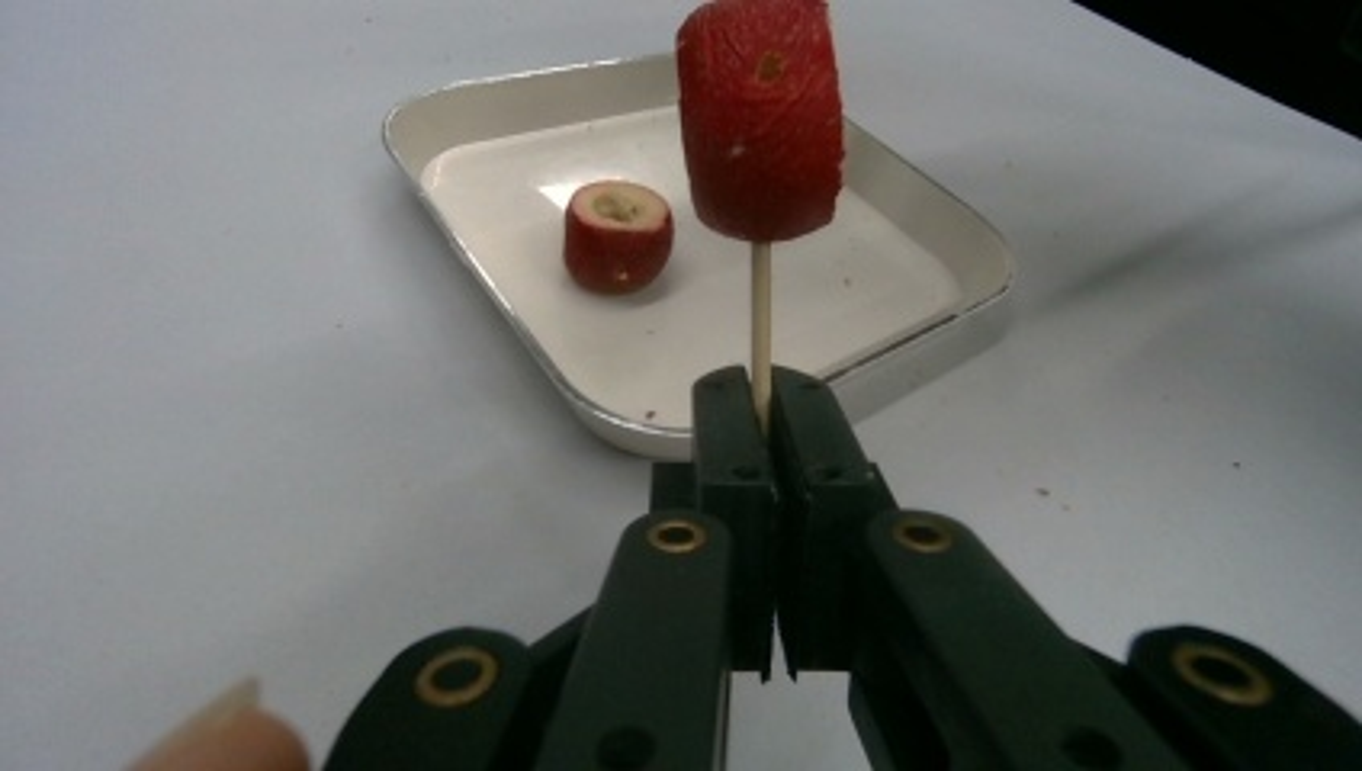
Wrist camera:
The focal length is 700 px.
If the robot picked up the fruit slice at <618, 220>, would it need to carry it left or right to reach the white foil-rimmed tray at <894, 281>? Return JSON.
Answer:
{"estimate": "right"}
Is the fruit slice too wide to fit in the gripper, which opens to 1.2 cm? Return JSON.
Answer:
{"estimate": true}
